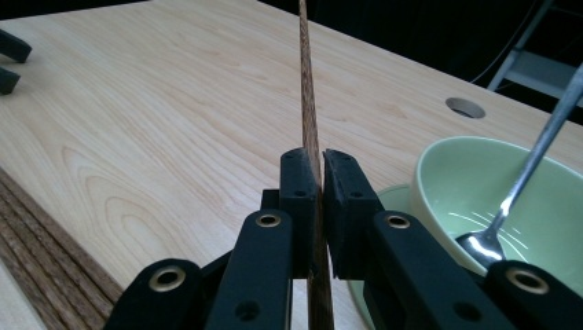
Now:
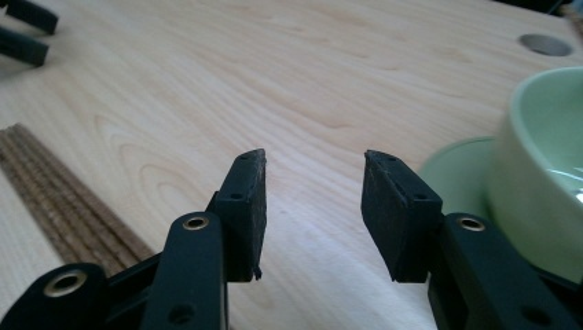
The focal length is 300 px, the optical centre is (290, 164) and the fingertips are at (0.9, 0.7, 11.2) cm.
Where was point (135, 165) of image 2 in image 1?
[100, 197]
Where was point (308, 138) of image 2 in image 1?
[264, 178]
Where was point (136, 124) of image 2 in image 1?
[104, 157]
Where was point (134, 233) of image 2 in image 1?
[95, 261]
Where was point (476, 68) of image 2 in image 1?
[410, 123]
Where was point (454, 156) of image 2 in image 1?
[385, 199]
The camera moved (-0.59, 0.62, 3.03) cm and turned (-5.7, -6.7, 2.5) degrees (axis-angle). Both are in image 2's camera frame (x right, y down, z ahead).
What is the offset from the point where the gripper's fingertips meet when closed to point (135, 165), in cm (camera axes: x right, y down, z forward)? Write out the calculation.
In image 1: (100, 197)
Lens distortion: small, but there's too little parallax to triangulate reliably
Depth by eye ~ 20.1 cm
Right of the camera = (x - centre x) * depth / focal length = (135 - 290) * 20.1 / 300 = -10.4 cm
Down from the camera = (y - centre y) * depth / focal length = (165 - 164) * 20.1 / 300 = 0.1 cm
From the fingertips = (right, down, depth) - fingertips = (-10.4, 0.1, 20.1) - (0.9, 0.7, 11.2) = (-11.3, -0.6, 8.9) cm
Between the fingers? no
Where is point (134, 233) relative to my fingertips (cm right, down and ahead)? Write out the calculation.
In image 1: (95, 261)
Lens distortion: small
With the camera's turn undone = (95, 261) rotated by (5.7, 6.7, -2.5) degrees = (149, 231)
Parallax in x = 149 - 134 = 15 px
Pixels from centre = 149 - 290 = -141 px
Depth = (focal length * move right - pixels from centre * move ahead) / parallax = (300 * (-0.59) - (-141) * 3.03) / 15 = (-177 - (-427.23)) / 15 = 250.23 / 15 = 16.7 cm
Right of the camera = (x - centre x) * depth / focal length = (134 - 290) * 16.7 / 300 = -8.7 cm
Down from the camera = (y - centre y) * depth / focal length = (233 - 164) * 16.7 / 300 = 3.8 cm
From the fingertips = (right, down, depth) - fingertips = (-8.7, 3.8, 16.7) - (0.9, 0.7, 11.2) = (-9.6, 3.1, 5.5) cm
Between the fingers? no
